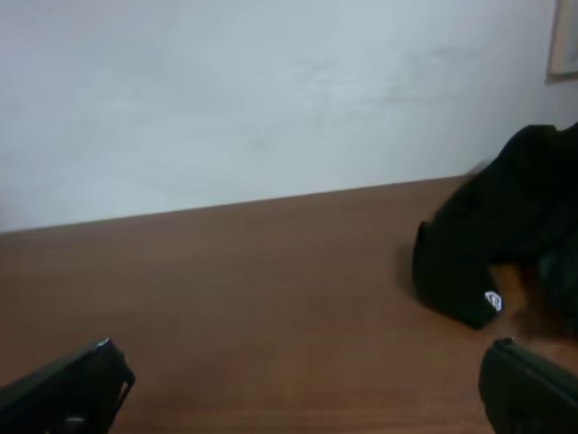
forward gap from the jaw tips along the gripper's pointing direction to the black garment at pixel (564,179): 0.305 metres
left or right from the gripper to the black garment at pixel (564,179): Right
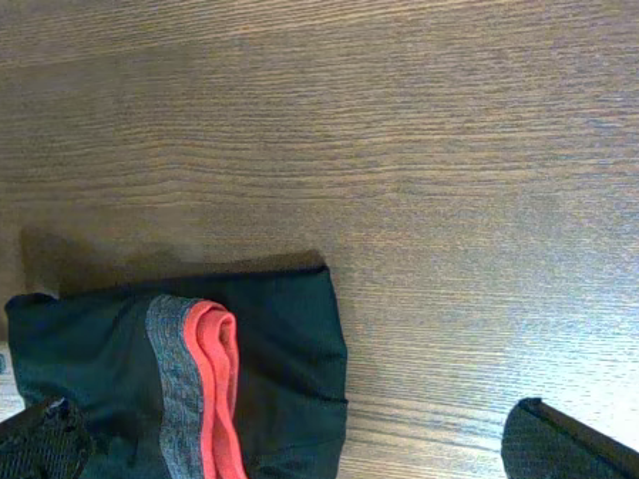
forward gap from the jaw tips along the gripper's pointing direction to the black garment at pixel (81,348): 0.195 metres
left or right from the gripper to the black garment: Left
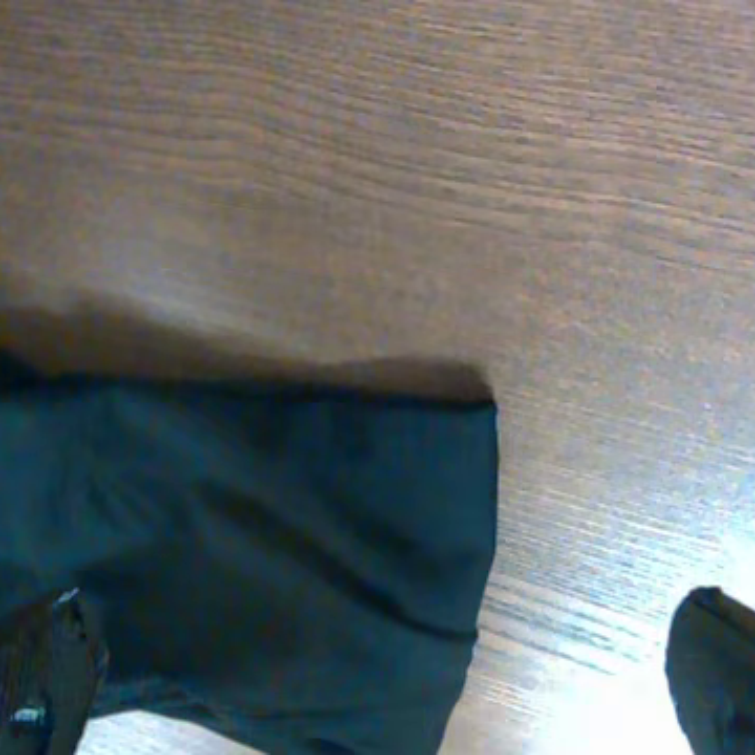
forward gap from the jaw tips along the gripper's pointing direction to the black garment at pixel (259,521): 0.151 metres
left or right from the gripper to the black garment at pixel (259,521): Left
